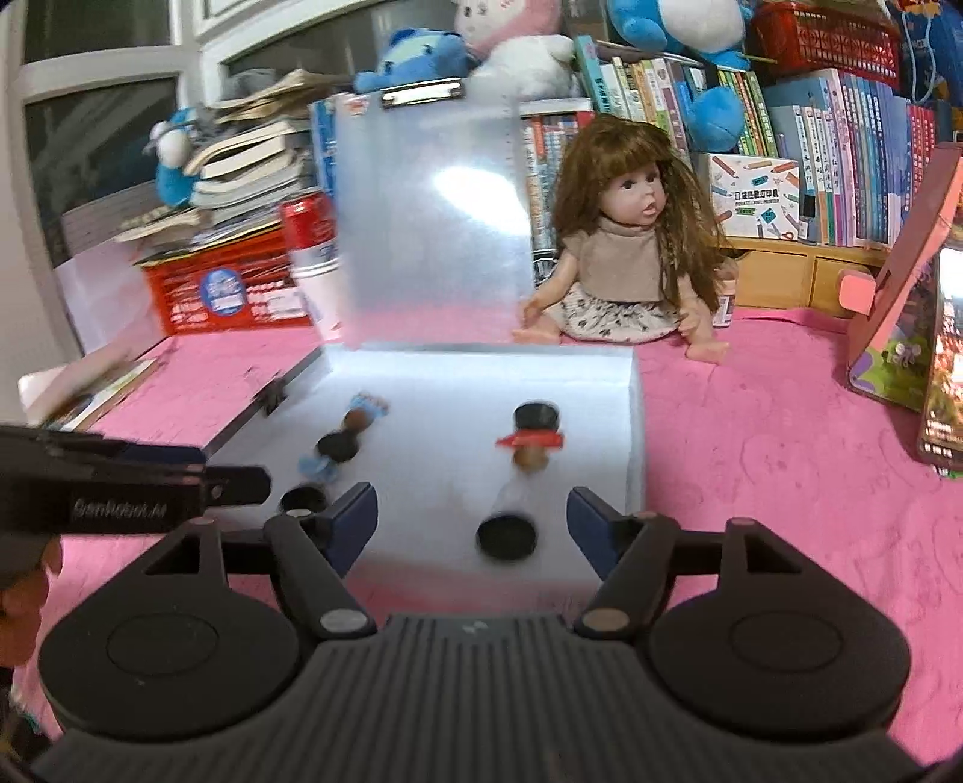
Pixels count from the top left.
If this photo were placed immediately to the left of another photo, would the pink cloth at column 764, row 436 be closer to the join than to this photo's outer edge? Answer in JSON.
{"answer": "yes"}
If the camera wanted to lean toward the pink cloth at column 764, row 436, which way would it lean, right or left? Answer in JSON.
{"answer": "right"}
